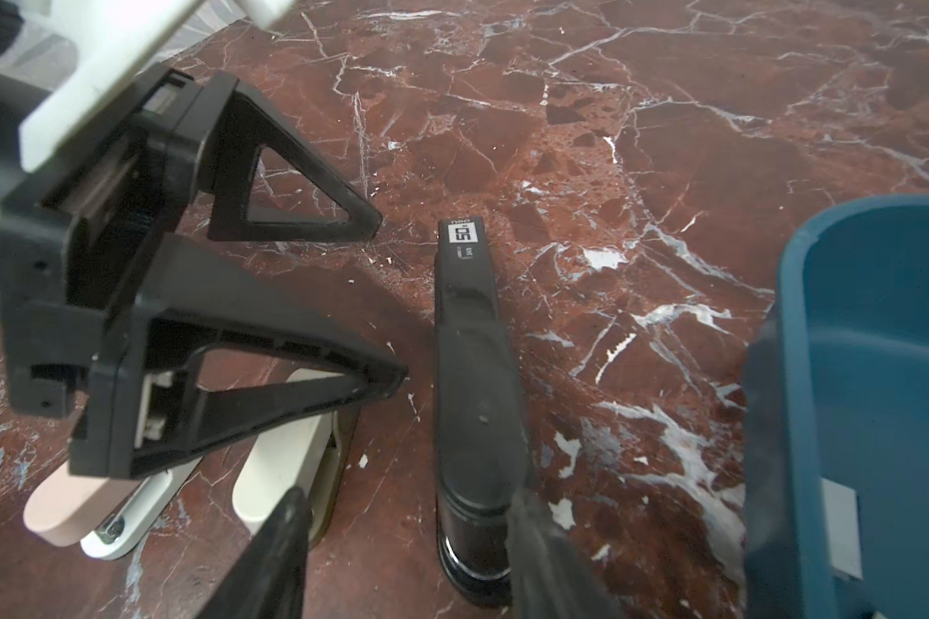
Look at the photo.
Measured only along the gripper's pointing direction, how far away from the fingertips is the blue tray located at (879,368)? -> Approximately 6.7 centimeters.
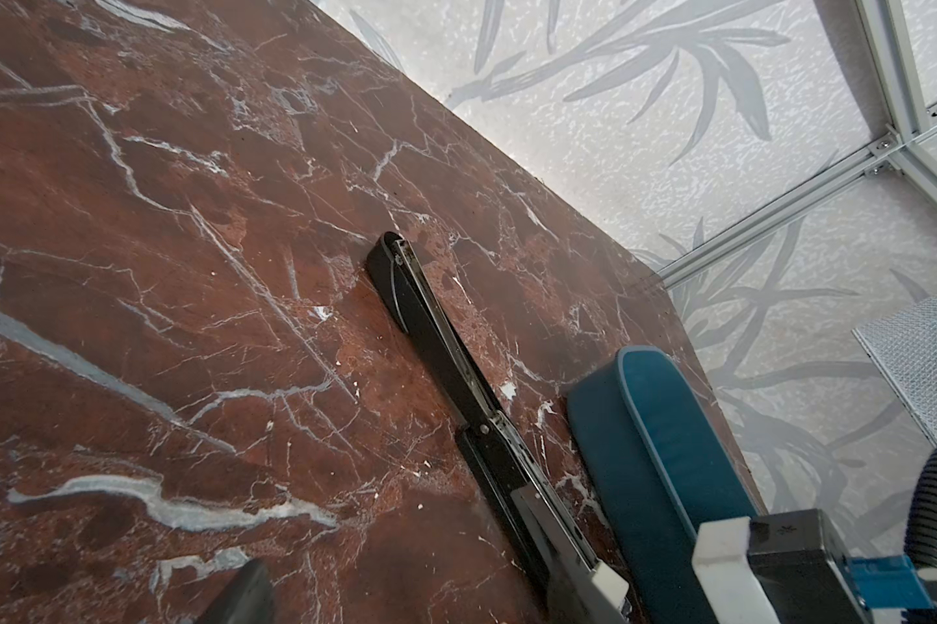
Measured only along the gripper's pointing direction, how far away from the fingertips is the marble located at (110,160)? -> Approximately 18.4 centimeters.
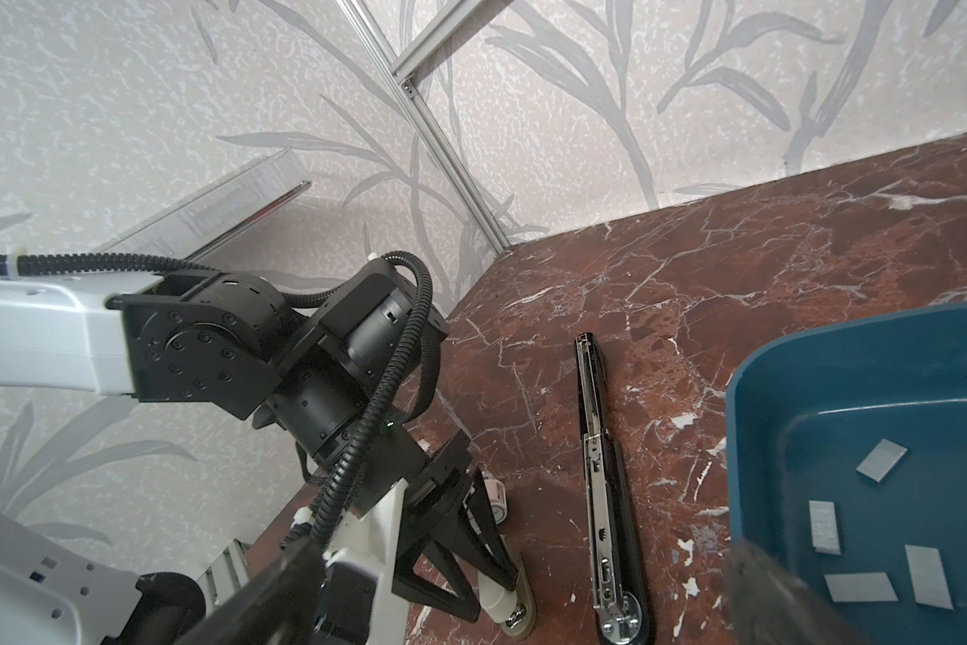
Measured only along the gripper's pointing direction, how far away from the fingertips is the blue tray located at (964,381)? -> Approximately 13.5 centimeters.
